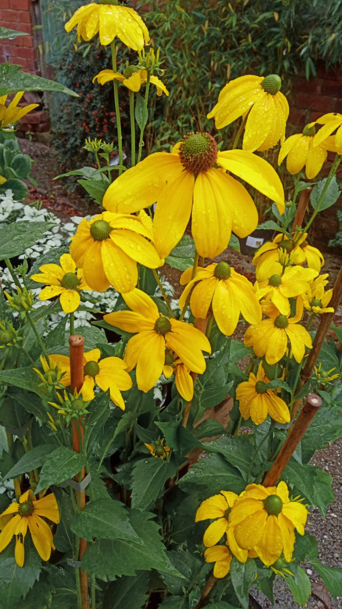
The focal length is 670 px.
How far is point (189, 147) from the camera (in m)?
0.446
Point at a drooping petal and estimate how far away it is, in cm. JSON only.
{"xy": [173, 212], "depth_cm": 45.4}
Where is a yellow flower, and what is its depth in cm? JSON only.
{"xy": [199, 190], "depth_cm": 44.8}
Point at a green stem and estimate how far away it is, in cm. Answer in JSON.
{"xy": [116, 107], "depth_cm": 57.3}
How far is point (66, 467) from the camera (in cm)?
51.1
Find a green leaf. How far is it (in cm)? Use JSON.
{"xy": [128, 551], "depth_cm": 58.1}
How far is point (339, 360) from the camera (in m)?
0.656
